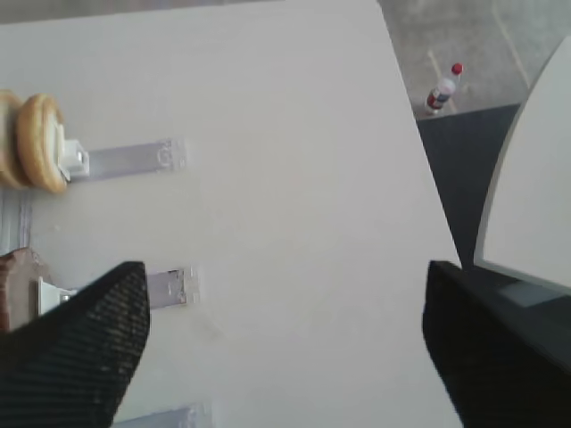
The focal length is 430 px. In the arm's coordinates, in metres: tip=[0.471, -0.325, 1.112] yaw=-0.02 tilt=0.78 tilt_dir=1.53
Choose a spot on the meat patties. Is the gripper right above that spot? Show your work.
Meat patties: pixel (18, 285)
Spot straight below the gripper: (275, 358)
Error right in the picture ≈ -0.210 m
Error up in the picture ≈ 0.051 m
Picture right, in the arm's axes = (cos(yaw), sin(yaw)) = (cos(-0.02), sin(-0.02)) = (1.000, -0.020)
Picture up, in the arm's axes = (-sin(yaw), cos(yaw)) = (0.020, 1.000)
Move = error right × picture right + error up × picture up = -0.210 × (1.000, -0.020) + 0.051 × (0.020, 1.000) = (-0.209, 0.055) m
Target = tip + move = (0.471, -0.325) + (-0.209, 0.055) = (0.262, -0.270) m
Distance to move = √((-0.209)² + 0.055²) = 0.216 m
Lined up (within 0.02 m)? 0.216 ≥ 0.02, so no
